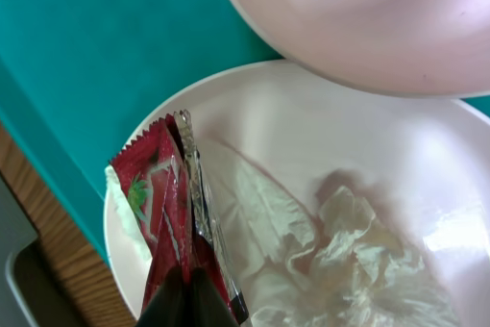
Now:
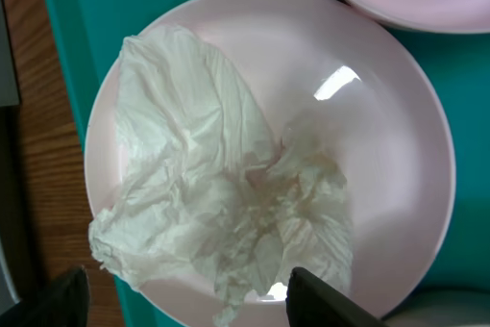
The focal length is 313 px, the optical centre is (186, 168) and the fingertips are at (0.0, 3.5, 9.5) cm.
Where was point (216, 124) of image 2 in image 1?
[238, 220]
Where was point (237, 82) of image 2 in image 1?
[245, 168]
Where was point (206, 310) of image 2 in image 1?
out of view
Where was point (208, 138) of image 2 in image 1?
[235, 237]
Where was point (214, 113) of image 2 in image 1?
[232, 208]
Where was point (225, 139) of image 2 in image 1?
[255, 228]
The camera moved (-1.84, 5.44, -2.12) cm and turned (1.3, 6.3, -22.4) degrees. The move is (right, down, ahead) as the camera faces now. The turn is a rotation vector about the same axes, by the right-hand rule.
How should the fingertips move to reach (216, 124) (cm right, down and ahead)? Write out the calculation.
Match in image 1: (238, 220)
Lens distortion: small
Without the rotation = (238, 220) rotated by (-1.3, -6.3, 22.4) degrees = (179, 236)
Shift in y = 236 - 124 = 112 px
Pixels from centre = 236 - 168 = 68 px
Depth = (focal length × move down - pixels from centre × move ahead) / shift = (313 × 5.44 - 68 × (-2.12)) / 112 = (1702.72 - (-144.16)) / 112 = 1846.88 / 112 = 16.5 cm
Right of the camera = (x - centre x) × depth / focal length = (216 - 186) × 16.5 / 313 = 1.6 cm
Down from the camera = (y - centre y) × depth / focal length = (124 - 168) × 16.5 / 313 = -2.3 cm
From the fingertips = (right, down, depth) - fingertips = (1.6, -2.3, 16.5) - (0.0, 3.5, 9.5) = (1.6, -5.8, 7.0) cm
Between the fingers? no
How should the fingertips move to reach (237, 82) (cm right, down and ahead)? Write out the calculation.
Match in image 1: (245, 168)
Lens distortion: small
Without the rotation = (245, 168) rotated by (-1.3, -6.3, 22.4) degrees = (205, 190)
Shift in y = 190 - 82 = 108 px
Pixels from centre = 190 - 168 = 22 px
Depth = (focal length × move down - pixels from centre × move ahead) / shift = (313 × 5.44 - 22 × (-2.12)) / 108 = (1702.72 - (-46.64)) / 108 = 1749.36 / 108 = 16.2 cm
Right of the camera = (x - centre x) × depth / focal length = (237 - 186) × 16.2 / 313 = 2.6 cm
Down from the camera = (y - centre y) × depth / focal length = (82 - 168) × 16.2 / 313 = -4.5 cm
From the fingertips = (right, down, depth) - fingertips = (2.6, -4.5, 16.2) - (0.0, 3.5, 9.5) = (2.6, -8.0, 6.7) cm
Between the fingers? no
